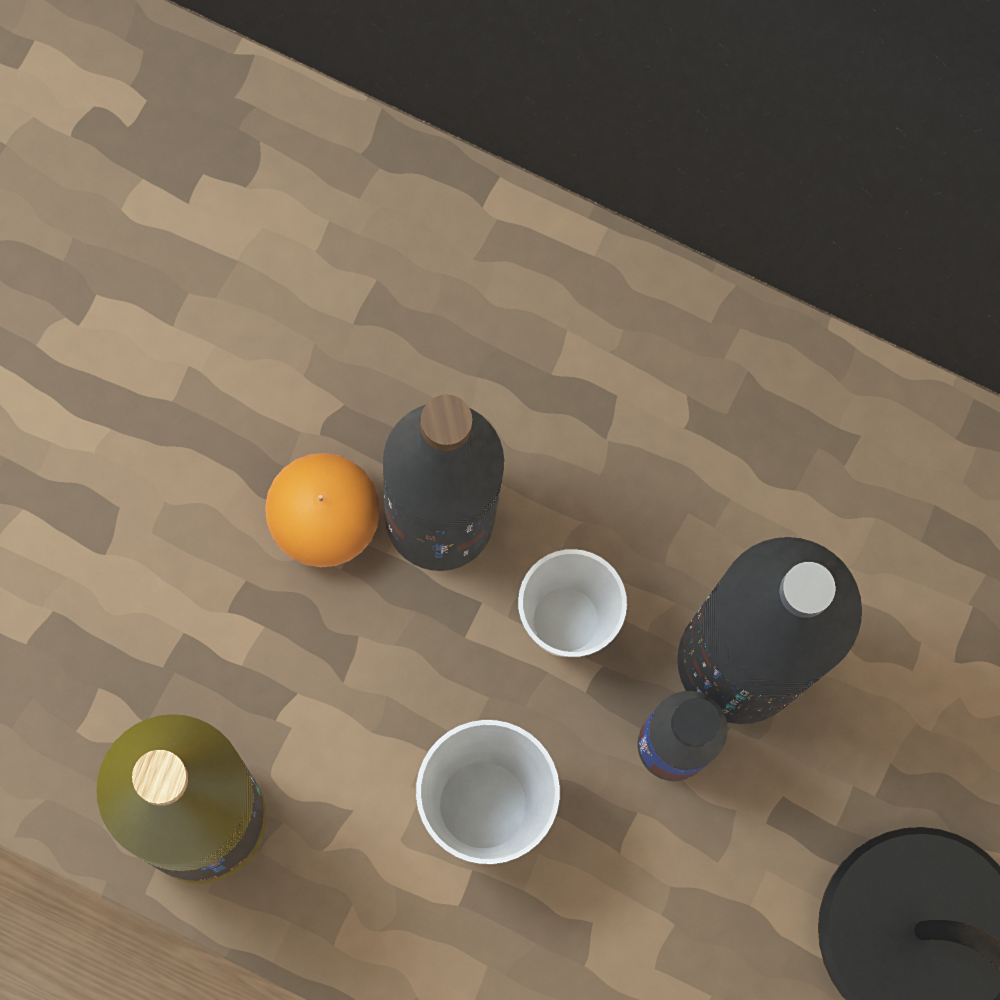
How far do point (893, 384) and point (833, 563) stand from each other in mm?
315

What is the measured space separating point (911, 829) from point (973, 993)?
11.6 cm

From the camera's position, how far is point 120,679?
1779 mm

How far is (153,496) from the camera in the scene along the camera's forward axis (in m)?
1.805

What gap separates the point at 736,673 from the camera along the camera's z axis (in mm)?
1601

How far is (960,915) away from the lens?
1750 millimetres

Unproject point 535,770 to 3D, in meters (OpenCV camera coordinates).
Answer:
(0.023, 0.178, 1.709)

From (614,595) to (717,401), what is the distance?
0.179 metres

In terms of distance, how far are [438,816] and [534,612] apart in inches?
6.22

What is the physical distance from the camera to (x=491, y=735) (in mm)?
1697

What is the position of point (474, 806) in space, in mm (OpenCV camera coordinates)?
(-17, 208, 1767)

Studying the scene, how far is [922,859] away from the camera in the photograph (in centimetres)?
175.7

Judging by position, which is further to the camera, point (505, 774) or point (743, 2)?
point (743, 2)

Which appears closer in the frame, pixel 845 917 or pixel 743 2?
pixel 845 917

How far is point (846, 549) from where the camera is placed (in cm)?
181.5

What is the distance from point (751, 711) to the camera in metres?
1.716
